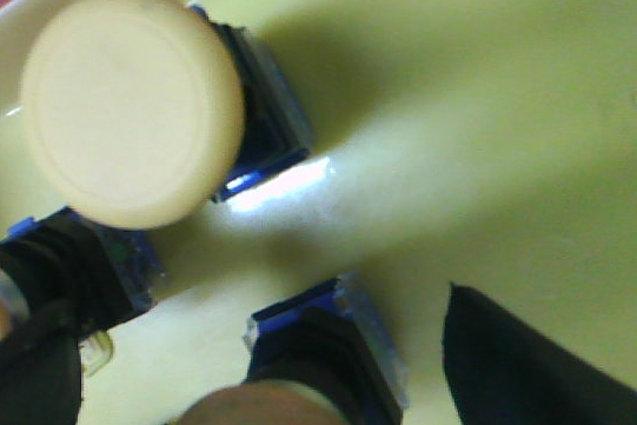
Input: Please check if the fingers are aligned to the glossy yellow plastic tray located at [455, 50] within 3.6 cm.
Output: No.
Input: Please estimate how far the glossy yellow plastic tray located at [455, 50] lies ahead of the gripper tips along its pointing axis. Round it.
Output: 6 cm.
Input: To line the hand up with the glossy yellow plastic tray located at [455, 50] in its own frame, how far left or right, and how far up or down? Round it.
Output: 5 cm to the right and 5 cm up.
